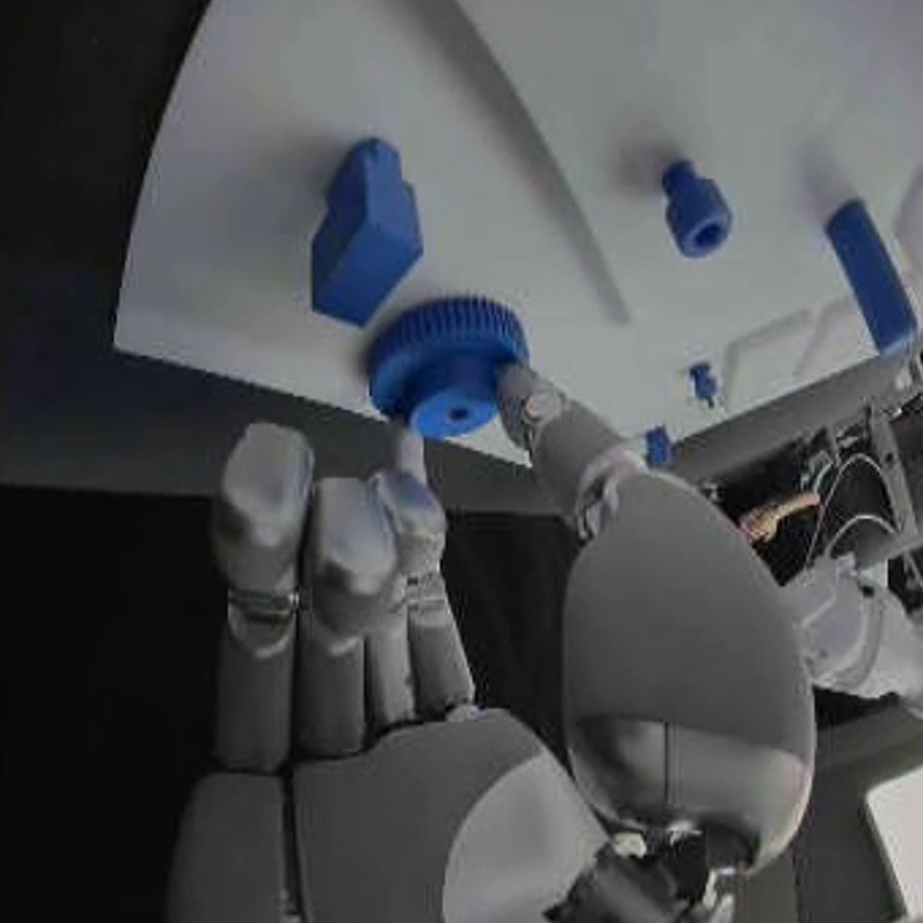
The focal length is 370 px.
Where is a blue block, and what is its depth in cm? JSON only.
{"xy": [367, 234], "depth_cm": 5.2}
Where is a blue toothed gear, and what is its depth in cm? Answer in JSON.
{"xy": [435, 367], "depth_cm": 11.5}
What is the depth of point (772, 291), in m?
0.12
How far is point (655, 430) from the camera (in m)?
0.28
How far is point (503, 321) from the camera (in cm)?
11.3
